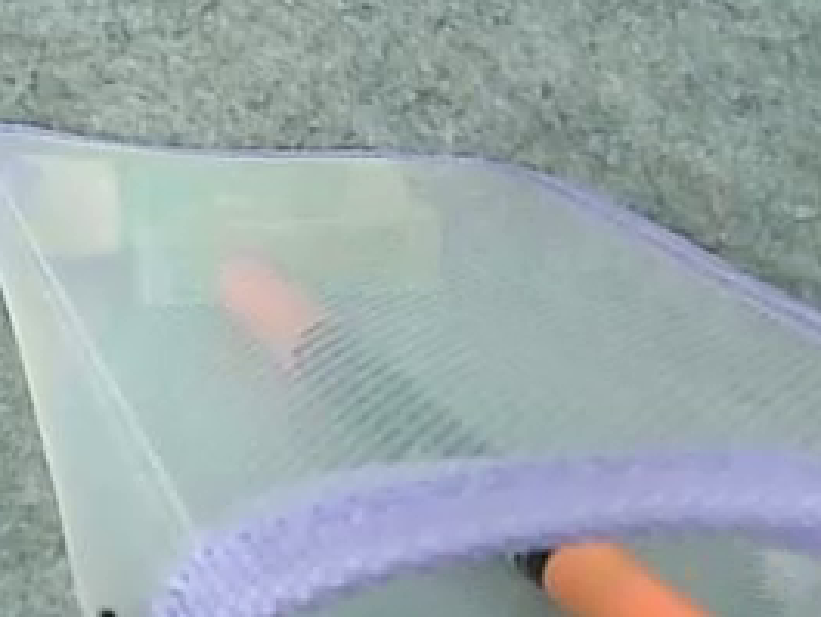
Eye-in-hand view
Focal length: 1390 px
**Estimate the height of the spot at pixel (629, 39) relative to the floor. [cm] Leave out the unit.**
0.0

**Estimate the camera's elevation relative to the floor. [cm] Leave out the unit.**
29.5

